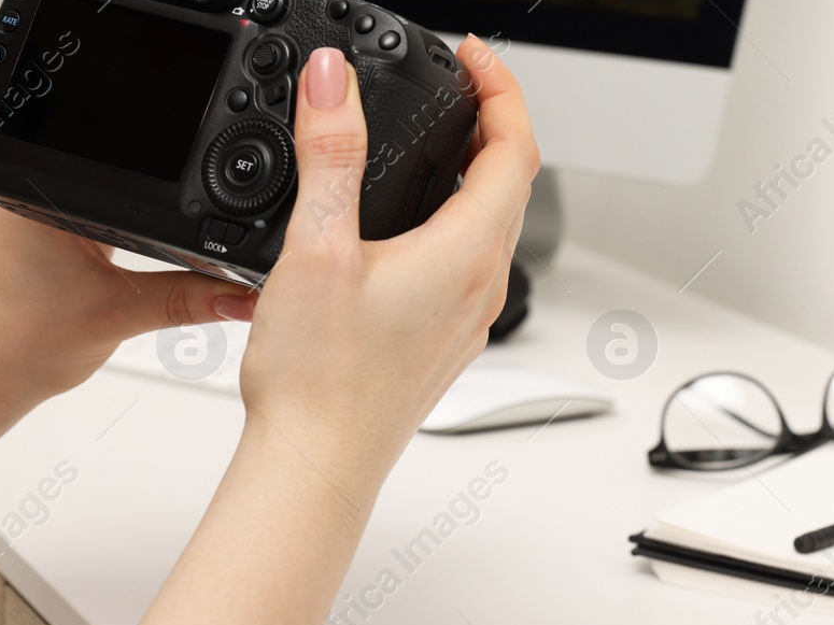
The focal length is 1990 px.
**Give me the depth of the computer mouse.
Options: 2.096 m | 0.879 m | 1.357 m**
0.879 m

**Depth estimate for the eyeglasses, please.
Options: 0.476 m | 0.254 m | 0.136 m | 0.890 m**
0.890 m

